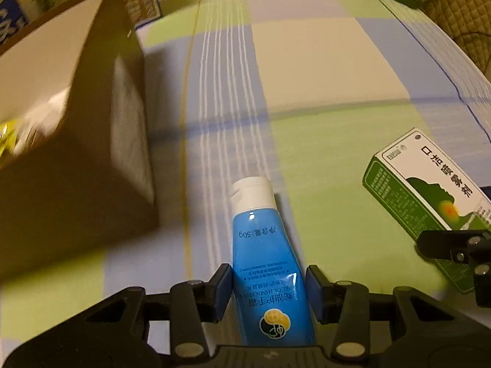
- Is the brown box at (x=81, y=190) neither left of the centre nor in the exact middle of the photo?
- no
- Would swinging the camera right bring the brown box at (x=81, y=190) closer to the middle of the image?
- no
